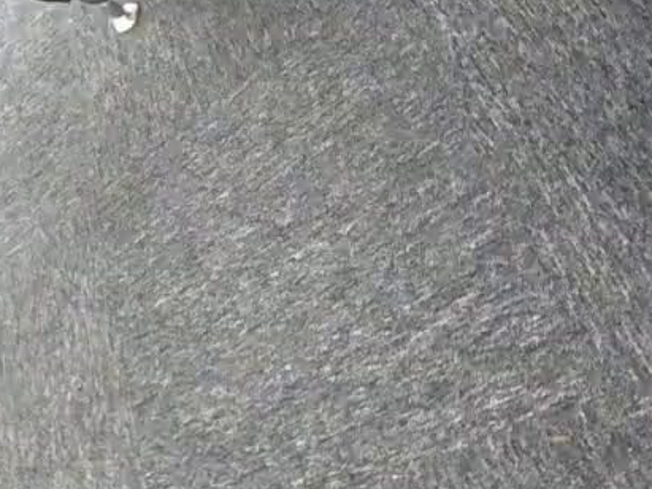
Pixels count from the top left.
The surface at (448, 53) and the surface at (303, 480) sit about 451 millimetres from each other.
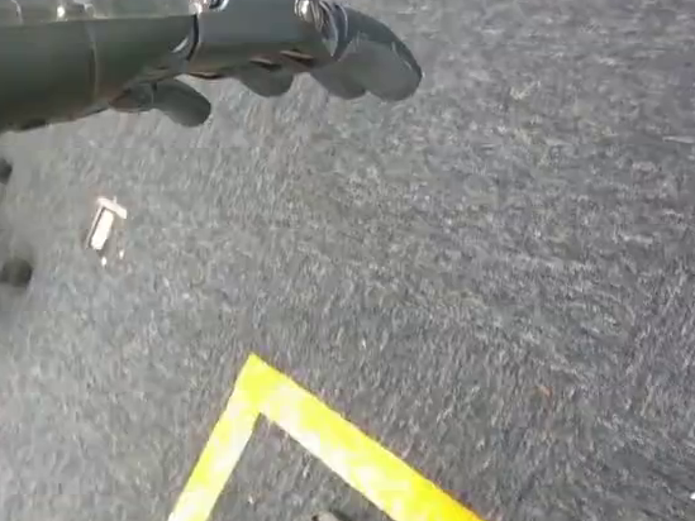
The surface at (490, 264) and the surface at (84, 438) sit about 805 millimetres from each other.
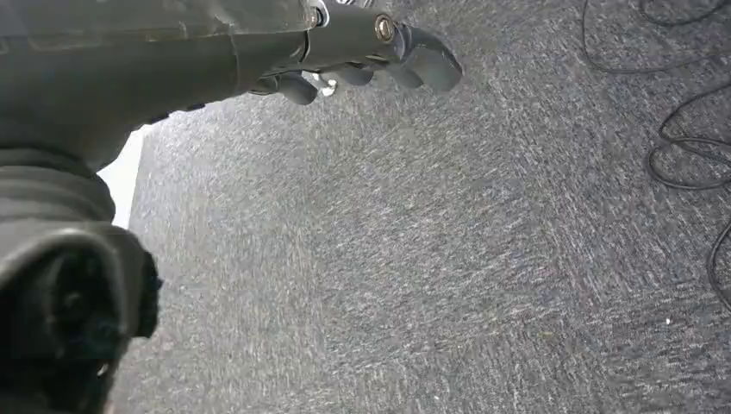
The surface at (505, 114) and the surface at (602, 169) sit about 201 millimetres from each other.
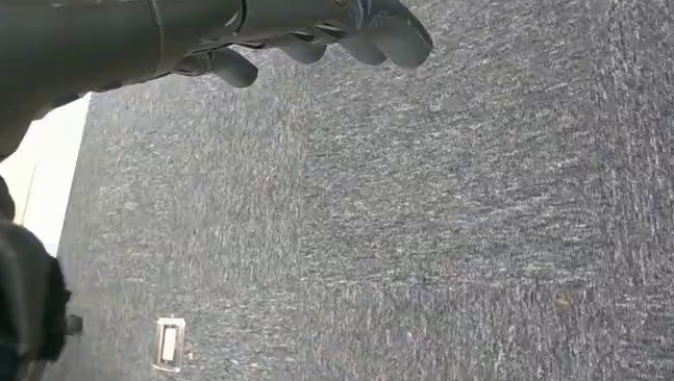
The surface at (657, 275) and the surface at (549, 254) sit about 112 millimetres from each other.
